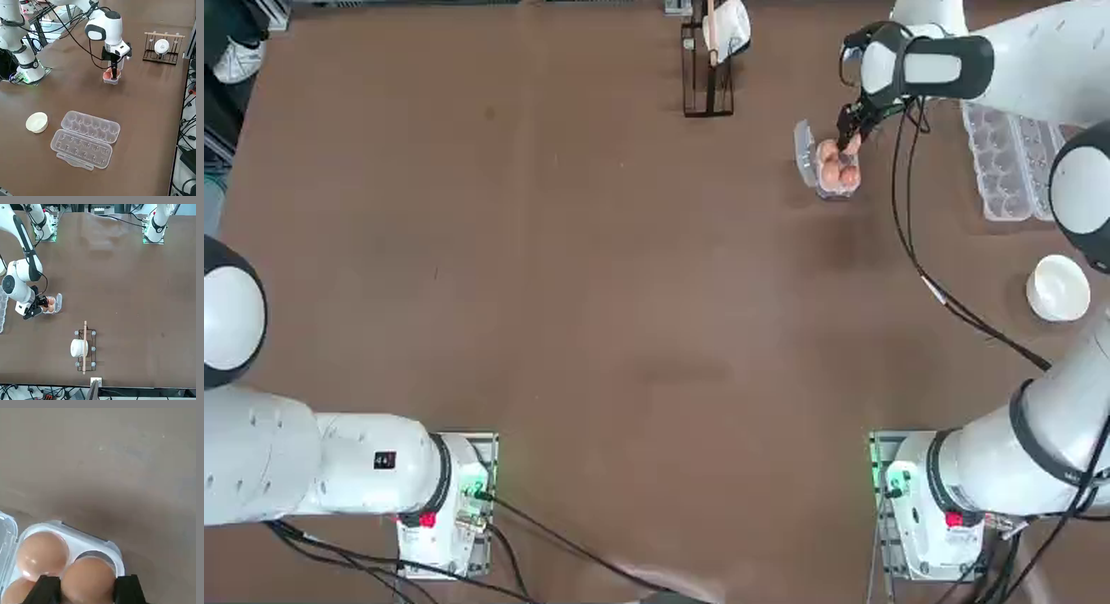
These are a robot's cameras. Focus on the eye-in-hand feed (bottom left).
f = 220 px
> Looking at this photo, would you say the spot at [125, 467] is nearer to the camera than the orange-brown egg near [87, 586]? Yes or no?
No.
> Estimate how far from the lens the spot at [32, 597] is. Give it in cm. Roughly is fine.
11 centimetres.
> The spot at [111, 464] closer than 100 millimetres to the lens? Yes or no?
No.
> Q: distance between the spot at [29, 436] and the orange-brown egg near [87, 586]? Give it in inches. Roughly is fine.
7 inches.
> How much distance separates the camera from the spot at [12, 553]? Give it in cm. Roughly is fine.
21 centimetres.
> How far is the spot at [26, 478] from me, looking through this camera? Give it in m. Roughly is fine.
0.23 metres.
